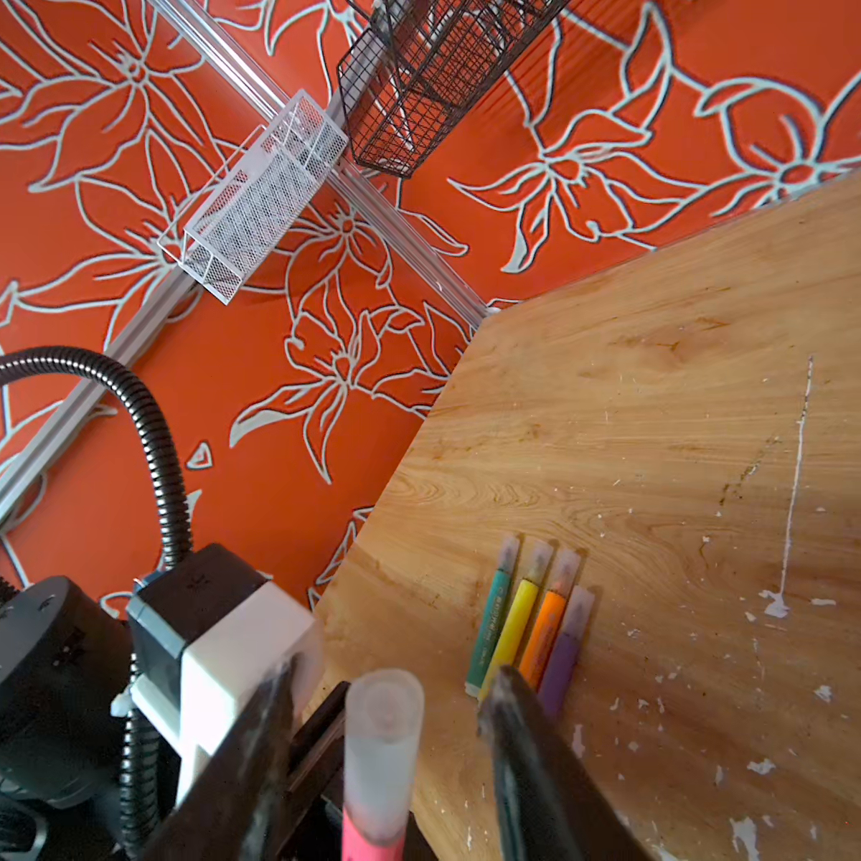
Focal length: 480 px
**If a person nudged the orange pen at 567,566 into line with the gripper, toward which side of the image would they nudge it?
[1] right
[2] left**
2

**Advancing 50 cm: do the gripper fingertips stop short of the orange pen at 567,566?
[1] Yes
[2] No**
2

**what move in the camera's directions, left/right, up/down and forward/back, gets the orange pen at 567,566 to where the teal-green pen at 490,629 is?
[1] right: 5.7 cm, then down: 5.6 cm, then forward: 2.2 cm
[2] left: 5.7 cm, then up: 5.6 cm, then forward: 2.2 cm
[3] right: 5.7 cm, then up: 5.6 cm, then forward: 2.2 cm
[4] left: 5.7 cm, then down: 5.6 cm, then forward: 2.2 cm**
4

